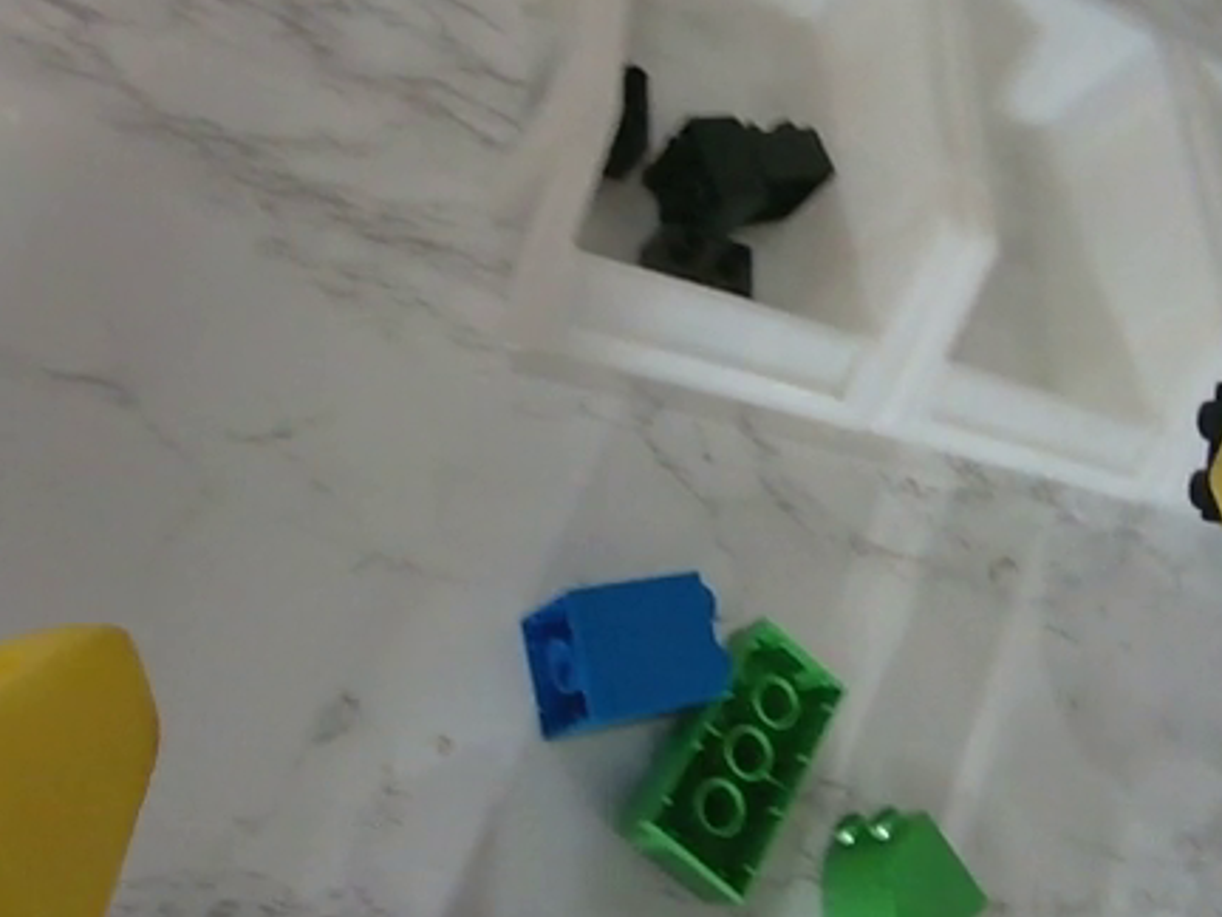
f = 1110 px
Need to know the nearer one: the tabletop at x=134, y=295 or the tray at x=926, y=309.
The tabletop
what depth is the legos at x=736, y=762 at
About 29.0 centimetres
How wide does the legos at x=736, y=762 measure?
About 3.6 centimetres
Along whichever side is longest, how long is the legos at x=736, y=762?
About 6.6 centimetres
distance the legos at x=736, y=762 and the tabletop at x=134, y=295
About 19.5 centimetres
